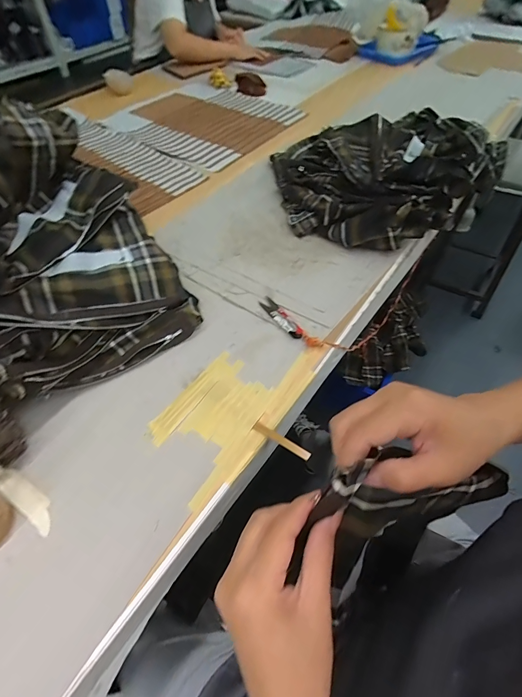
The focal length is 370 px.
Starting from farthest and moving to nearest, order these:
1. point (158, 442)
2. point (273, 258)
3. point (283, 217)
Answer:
point (283, 217) → point (273, 258) → point (158, 442)

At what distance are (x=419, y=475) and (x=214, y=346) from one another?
1.212 ft

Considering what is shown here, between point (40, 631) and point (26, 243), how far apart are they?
1.437ft

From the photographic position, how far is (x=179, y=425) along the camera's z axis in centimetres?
46.4

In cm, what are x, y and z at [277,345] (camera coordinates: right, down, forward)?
(2.5, -0.5, 54.4)

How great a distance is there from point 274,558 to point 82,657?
27.1 cm

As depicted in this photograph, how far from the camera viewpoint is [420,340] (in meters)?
1.197

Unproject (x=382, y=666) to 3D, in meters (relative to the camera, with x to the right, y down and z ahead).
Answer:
(0.106, 0.276, 0.318)

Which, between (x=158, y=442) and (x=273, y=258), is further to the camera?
(x=273, y=258)

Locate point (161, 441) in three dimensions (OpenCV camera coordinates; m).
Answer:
(-0.124, 0.116, 0.456)

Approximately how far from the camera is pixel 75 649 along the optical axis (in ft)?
1.144

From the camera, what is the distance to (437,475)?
0.752 feet

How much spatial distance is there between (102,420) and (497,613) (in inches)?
17.23

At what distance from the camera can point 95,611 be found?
36.7cm

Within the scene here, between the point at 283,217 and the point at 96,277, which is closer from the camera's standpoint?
the point at 96,277

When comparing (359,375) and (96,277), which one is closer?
(96,277)

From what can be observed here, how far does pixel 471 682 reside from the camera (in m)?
0.200

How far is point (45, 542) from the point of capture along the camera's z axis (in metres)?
0.393

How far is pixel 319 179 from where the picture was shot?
0.708 metres

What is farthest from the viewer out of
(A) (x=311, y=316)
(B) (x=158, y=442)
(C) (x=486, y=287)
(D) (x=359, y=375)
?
(C) (x=486, y=287)

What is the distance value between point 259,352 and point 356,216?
1.006 feet

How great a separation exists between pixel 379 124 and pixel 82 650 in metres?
0.874

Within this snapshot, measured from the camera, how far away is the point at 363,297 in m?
0.579
